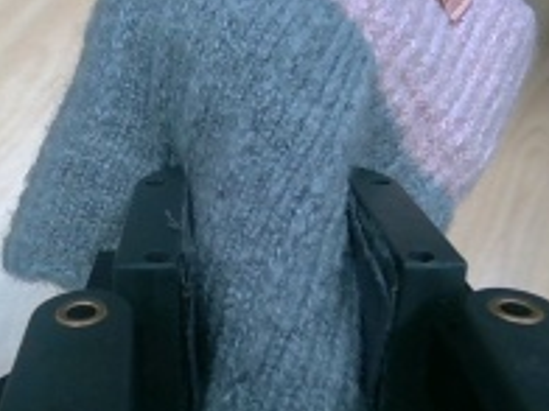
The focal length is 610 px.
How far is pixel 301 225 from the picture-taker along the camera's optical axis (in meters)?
0.079

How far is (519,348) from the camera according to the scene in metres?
0.068

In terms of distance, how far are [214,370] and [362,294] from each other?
2.2 centimetres

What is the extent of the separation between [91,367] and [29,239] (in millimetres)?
64

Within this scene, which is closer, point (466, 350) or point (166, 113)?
point (466, 350)

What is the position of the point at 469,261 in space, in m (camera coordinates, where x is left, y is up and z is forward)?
(-0.083, -0.024, 0.269)

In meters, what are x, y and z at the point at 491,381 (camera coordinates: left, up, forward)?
(-0.022, -0.018, 0.065)

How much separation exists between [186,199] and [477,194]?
0.748ft

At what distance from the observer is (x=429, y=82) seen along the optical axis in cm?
10.1

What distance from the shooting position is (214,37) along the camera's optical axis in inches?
3.39

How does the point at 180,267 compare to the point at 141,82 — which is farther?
the point at 141,82

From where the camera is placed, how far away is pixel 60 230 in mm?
112

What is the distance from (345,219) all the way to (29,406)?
4.7 cm

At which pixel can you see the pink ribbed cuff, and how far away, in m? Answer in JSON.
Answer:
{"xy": [413, 6], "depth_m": 0.102}

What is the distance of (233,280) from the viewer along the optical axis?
3.04 inches

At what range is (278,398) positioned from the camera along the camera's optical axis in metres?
0.077

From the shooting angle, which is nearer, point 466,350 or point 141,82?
point 466,350

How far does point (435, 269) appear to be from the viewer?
72mm
